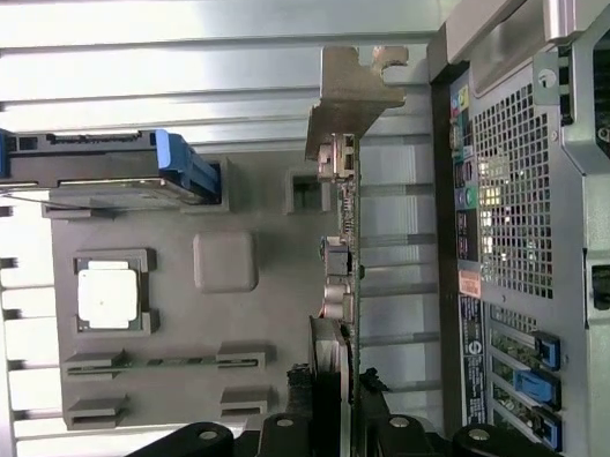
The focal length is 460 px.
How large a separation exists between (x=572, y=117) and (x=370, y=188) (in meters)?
0.169

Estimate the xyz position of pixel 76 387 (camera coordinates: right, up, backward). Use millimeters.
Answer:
(-175, -122, -343)

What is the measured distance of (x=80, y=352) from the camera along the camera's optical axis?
344 mm

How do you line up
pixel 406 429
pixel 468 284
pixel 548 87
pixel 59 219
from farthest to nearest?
pixel 59 219 > pixel 468 284 > pixel 548 87 > pixel 406 429

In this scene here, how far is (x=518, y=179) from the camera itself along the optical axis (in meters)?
0.253

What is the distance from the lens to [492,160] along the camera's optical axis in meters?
0.282

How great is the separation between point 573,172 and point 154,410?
1.058 ft

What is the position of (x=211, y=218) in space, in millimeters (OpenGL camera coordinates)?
(-71, 7, -350)

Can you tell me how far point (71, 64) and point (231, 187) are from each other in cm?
15.8

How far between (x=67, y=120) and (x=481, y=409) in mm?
392

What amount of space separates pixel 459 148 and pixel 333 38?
132 mm

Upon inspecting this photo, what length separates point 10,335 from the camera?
353mm

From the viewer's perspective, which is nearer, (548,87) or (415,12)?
(548,87)

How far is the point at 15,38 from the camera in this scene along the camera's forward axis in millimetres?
358

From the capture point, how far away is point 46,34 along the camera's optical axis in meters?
0.359

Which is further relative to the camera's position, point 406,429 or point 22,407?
point 22,407

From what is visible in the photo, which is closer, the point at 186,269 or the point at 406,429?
the point at 406,429

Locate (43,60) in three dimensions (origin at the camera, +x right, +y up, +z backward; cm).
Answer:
(-20.3, 13.0, -35.9)

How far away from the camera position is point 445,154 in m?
0.343

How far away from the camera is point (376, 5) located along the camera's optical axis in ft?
1.190

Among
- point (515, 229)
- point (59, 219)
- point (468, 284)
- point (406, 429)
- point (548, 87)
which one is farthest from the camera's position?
point (59, 219)

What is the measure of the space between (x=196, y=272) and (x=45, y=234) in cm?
20.6

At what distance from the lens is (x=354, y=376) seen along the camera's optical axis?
0.136 m
